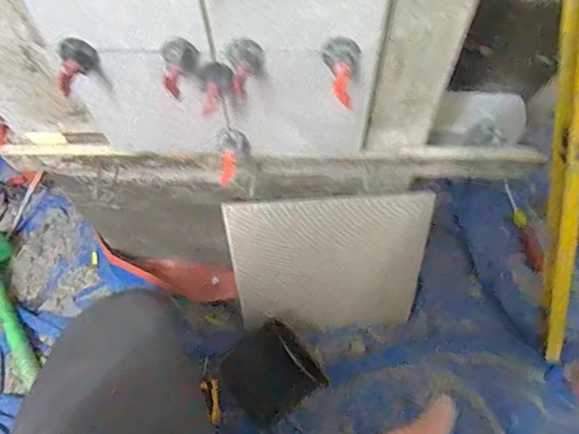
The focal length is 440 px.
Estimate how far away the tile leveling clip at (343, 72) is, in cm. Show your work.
Edge pixels: (350, 38), (346, 108)
True size ≈ 6.1 cm
Size in pixels = sqrt((350 - 346)^2 + (108 - 38)^2) = 70 px
Distance from the camera = focal length * true size / size in pixels = 440 * 6.1 / 70 = 38.3 cm
